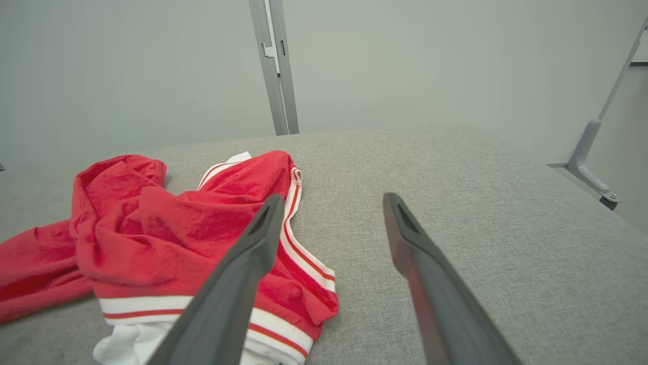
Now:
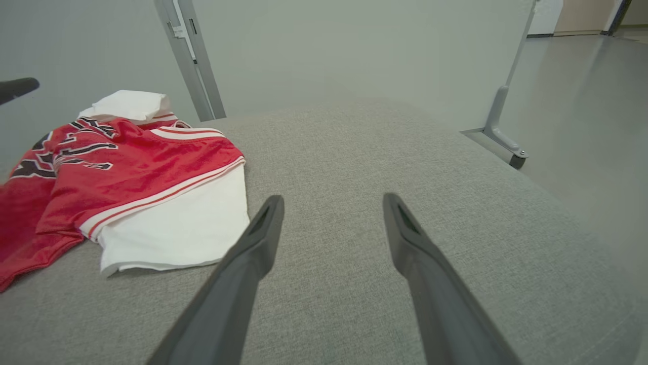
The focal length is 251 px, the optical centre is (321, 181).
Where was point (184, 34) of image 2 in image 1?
[273, 54]
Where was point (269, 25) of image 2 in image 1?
[350, 48]
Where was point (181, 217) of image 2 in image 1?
hidden
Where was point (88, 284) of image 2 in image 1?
hidden
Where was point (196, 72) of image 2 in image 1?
[278, 85]
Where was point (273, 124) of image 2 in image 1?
[354, 144]
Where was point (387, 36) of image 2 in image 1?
[468, 61]
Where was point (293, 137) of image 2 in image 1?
[375, 159]
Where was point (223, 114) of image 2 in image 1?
[296, 130]
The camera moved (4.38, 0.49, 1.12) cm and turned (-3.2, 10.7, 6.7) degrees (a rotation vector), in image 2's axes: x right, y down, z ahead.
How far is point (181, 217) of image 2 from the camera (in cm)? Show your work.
In image 1: hidden, so can't triangulate
Estimated depth ≈ 23.2 cm
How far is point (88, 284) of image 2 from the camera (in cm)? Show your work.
In image 1: hidden, so can't triangulate
Estimated depth ≈ 18.8 cm
